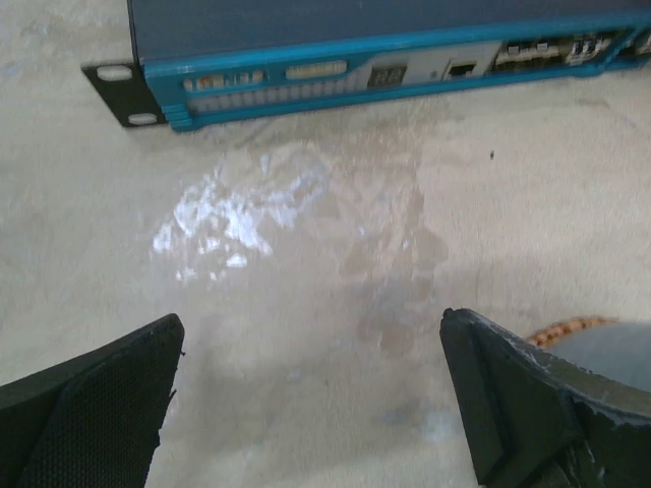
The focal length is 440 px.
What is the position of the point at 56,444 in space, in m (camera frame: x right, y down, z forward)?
(-0.050, 0.037, 0.082)

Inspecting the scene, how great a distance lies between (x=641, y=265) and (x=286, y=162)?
0.557 feet

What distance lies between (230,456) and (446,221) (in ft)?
0.430

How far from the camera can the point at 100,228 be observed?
18.5 cm

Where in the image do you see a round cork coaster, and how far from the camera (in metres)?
(571, 327), 0.181 metres

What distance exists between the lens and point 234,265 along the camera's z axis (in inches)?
7.24

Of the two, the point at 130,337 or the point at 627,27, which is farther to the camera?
the point at 627,27

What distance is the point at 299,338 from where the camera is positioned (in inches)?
6.99

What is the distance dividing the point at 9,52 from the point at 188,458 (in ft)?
0.643

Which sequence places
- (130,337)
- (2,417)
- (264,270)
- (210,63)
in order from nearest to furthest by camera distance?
(2,417) → (130,337) → (210,63) → (264,270)

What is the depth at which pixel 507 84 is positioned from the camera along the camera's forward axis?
0.215m

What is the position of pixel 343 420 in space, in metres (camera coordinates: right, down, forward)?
(0.007, 0.069, 0.170)

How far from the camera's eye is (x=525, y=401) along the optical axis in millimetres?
87

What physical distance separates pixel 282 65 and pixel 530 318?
0.480ft

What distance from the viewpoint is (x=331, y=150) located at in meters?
0.200

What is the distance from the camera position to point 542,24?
176mm

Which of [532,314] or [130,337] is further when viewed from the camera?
[532,314]

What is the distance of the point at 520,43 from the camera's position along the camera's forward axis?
18.4 cm
